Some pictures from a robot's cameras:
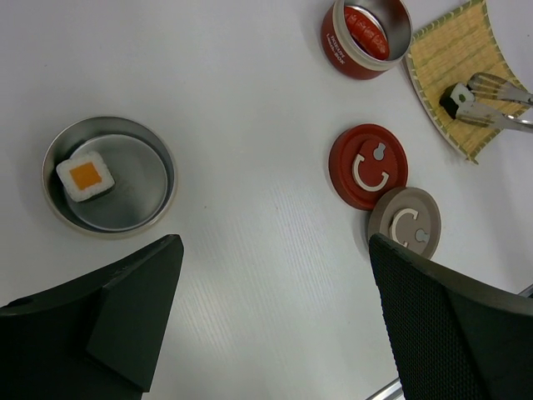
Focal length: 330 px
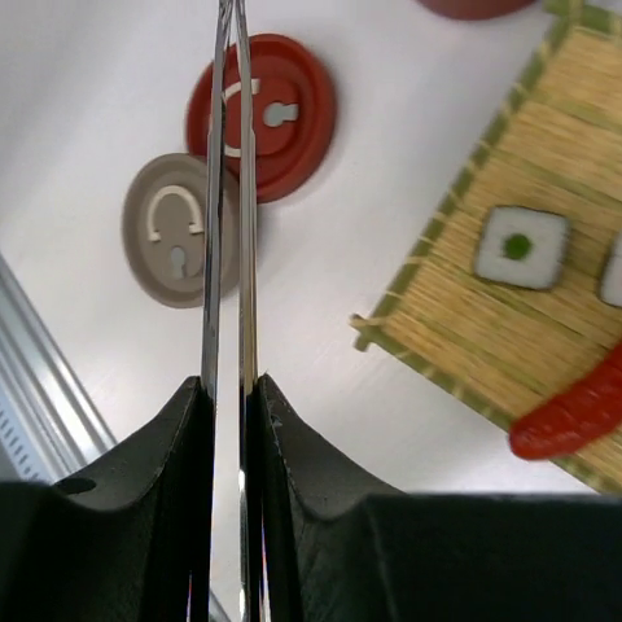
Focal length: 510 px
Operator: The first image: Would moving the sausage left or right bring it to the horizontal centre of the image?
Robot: left
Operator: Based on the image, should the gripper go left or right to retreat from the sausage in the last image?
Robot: left
